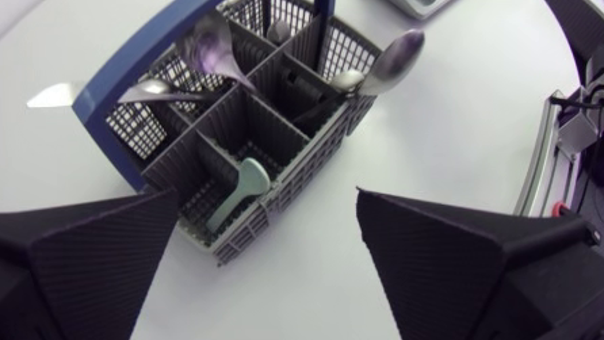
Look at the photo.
1. How far away from the viewer does the spot at <466, 171> sit, in centimeters? Tell me briefly.
About 35.1 centimetres.
2. What's the 3D distance the spot at <360, 174> to the spot at <198, 99>, in centimeters? Tell me briefly.
Somewhere around 19.2 centimetres.
3. dist the spot at <469, 71> to the spot at <387, 176>, in centimeters? Tell me briefly.
~23.1 centimetres
4. Distance from the spot at <466, 171> to the spot at <184, 125>, in centimeters? Tell me briefly.
About 32.8 centimetres apart.
5. Of the spot at <387, 176> and the spot at <184, 125>, which has the smaller depth? Tell me briefly.
Closer: the spot at <184, 125>
6. Estimate how far from the lens the spot at <360, 174> is. Measure in centimeters. Answer in a sentence.
I'd say 33.9 centimetres.
7. What is the distance between the camera and the spot at <363, 123>, in centimeters? Tell me briefly.
Depth: 35.9 centimetres.
8. Find which of the spot at <469, 71> and the spot at <198, 99> lies farther from the camera. Tell me briefly.
The spot at <469, 71>.
